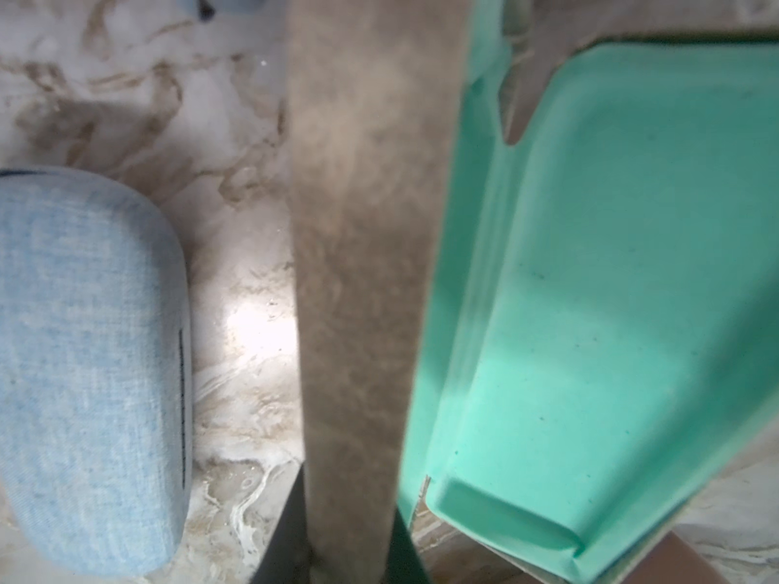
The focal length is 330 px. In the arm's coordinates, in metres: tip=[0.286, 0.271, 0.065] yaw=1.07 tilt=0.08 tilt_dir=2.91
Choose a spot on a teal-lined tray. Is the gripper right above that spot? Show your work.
Teal-lined tray: at (618, 345)
Where the gripper would land: (345, 371)
Gap right in the picture ≈ 0.092 m
Gap up in the picture ≈ 0.025 m
Picture right, in the arm's axes = (cos(yaw), sin(yaw)) = (cos(1.07), sin(1.07)) = (0.480, 0.877)
Picture up, in the arm's axes = (-sin(yaw), cos(yaw)) = (-0.877, 0.480)
Move = gap right * picture right + gap up * picture up = 0.092 * (0.480, 0.877) + 0.025 * (-0.877, 0.480) = (0.022, 0.093) m
Target = tip + move = (0.286, 0.271) + (0.022, 0.093) = (0.308, 0.364) m
Length of the move = sqrt(0.022^2 + 0.093^2) = 0.096 m
Lined up (within 0.02 m)? 0.096 >= 0.02, so no
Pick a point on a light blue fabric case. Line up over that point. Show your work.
Light blue fabric case: at (66, 264)
Where the gripper would land: (345, 371)
Gap right in the picture ≈ -0.073 m
Gap up in the picture ≈ 0.056 m
Picture right, in the arm's axes = (cos(yaw), sin(yaw)) = (cos(1.07), sin(1.07)) = (0.480, 0.877)
Picture up, in the arm's axes = (-sin(yaw), cos(yaw)) = (-0.877, 0.480)
Move = gap right * picture right + gap up * picture up = -0.073 * (0.480, 0.877) + 0.056 * (-0.877, 0.480) = (-0.084, -0.037) m
Target = tip + move = (0.286, 0.271) + (-0.084, -0.037) = (0.202, 0.234) m
Length of the move = sqrt((-0.084)^2 + (-0.037)^2) = 0.092 m
Lined up already (within 0.02 m)? 0.092 >= 0.02, so no
